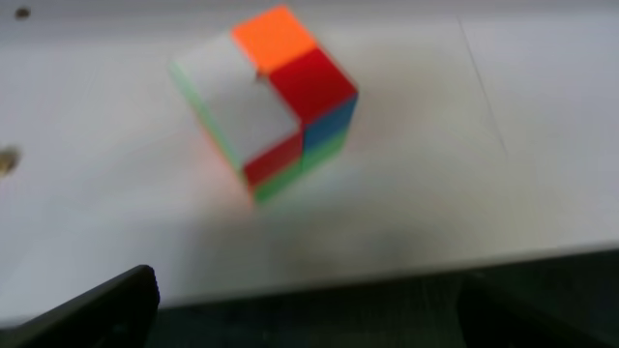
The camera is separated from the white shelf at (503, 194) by 181mm.
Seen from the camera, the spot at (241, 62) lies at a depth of 145mm.
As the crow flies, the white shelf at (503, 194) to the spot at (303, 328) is 134mm.
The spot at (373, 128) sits 191mm from the camera.
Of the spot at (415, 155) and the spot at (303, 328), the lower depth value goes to the spot at (303, 328).
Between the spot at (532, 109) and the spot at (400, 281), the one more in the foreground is the spot at (400, 281).
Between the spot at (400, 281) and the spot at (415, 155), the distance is 72mm.
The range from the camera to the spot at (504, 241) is 173mm.
